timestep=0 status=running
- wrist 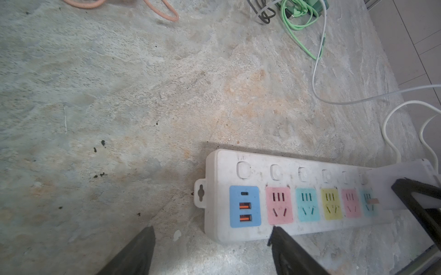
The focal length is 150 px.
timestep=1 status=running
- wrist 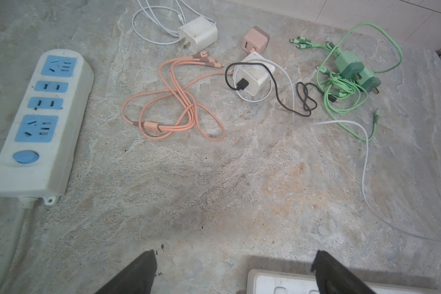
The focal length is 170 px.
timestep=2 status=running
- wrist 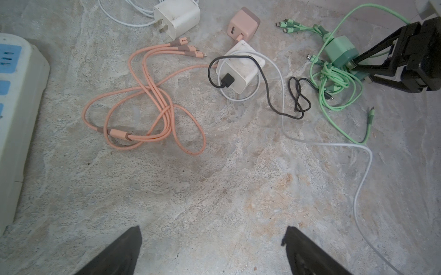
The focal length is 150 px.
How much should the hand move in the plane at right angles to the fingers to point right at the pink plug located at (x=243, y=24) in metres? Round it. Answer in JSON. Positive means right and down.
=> {"right_m": 0.05, "down_m": -0.14}
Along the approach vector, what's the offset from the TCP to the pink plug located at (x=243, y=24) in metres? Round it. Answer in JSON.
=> {"answer_m": 0.26}
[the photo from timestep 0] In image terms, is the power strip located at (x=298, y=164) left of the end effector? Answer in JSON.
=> {"answer": false}
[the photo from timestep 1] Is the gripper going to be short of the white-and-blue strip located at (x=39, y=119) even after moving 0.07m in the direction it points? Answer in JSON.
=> {"answer": true}
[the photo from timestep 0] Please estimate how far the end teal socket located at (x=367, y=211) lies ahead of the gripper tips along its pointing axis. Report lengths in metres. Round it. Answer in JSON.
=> {"answer_m": 0.09}
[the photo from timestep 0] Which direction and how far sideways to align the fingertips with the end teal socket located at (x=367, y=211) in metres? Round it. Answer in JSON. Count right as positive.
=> {"right_m": 0.22}
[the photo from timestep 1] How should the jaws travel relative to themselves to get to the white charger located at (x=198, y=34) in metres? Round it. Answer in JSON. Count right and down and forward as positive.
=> {"right_m": -0.06, "down_m": -0.14, "forward_m": 0.31}
